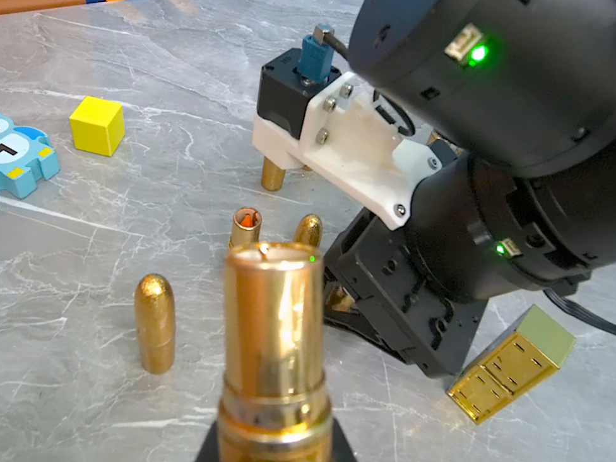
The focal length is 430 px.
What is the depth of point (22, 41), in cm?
42.3
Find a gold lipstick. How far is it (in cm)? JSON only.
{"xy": [274, 406], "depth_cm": 6.5}
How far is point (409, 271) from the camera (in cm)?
18.7
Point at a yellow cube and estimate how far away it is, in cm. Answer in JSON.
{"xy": [98, 128], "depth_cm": 32.0}
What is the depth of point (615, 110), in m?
0.10
